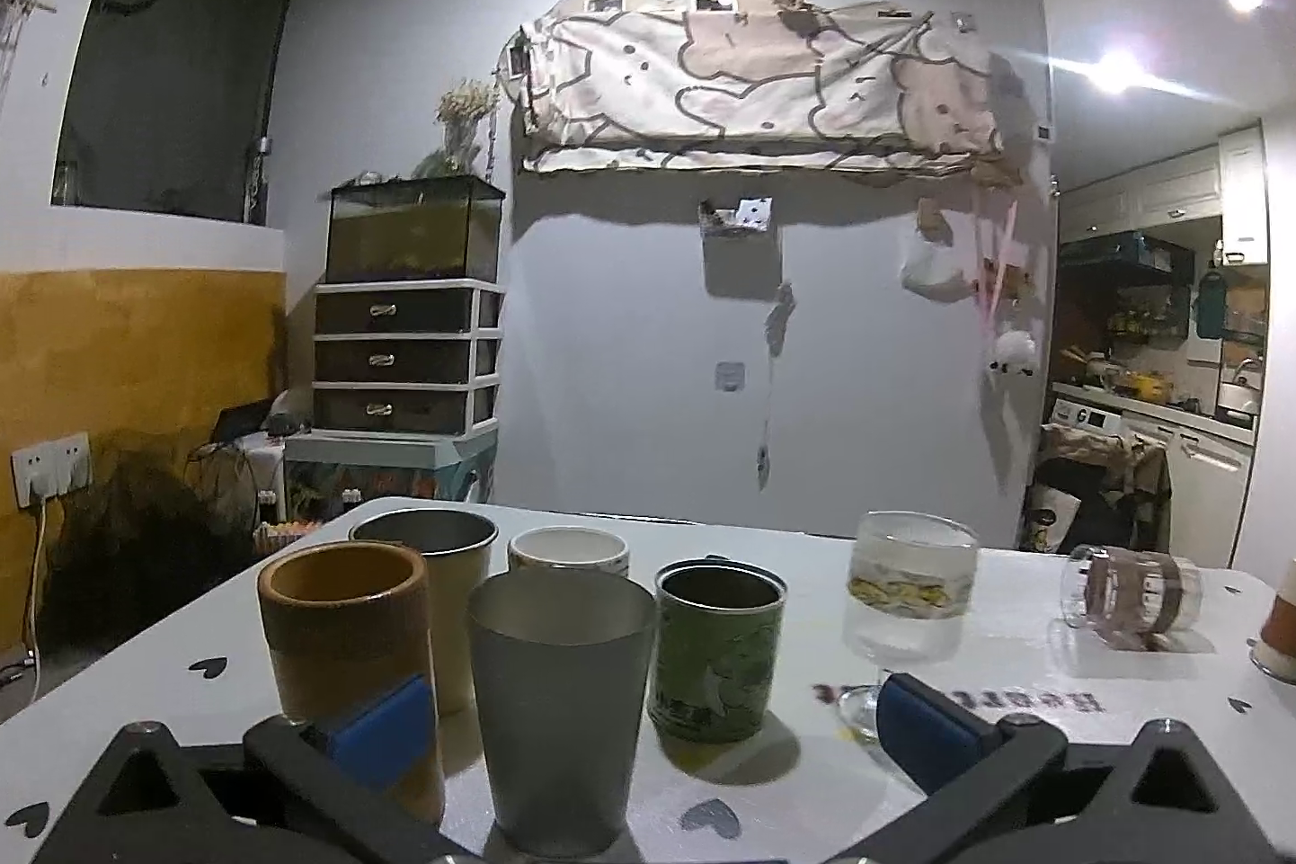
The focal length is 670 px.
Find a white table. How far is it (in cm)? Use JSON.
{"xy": [870, 805], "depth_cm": 30.3}
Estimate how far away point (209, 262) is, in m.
1.043
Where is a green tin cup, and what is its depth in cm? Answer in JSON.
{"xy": [714, 648], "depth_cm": 33.9}
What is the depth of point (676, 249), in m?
1.207
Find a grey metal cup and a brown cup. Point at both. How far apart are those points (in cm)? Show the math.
Grey metal cup: pixel (559, 702), depth ~ 23.3 cm
Brown cup: pixel (342, 631), depth ~ 22.1 cm
Difference in the image plane ~ 8.2 cm
Depth difference = 23.3 - 22.1 = 1.2 cm
Straight-line distance = sqrt(difference in the image plane**2 + depth difference**2) = sqrt(8.2**2 + 1.2**2) = 8.3 cm
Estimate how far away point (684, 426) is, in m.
1.308
